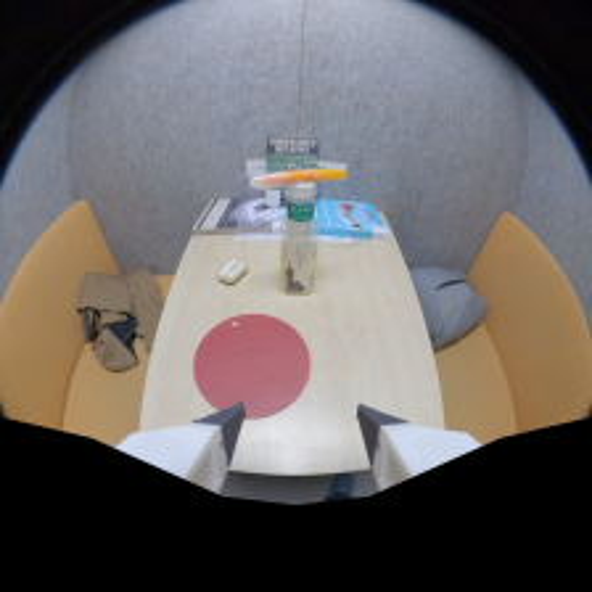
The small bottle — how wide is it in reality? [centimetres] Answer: 4.8 centimetres
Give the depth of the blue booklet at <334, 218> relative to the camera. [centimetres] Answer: 59.5 centimetres
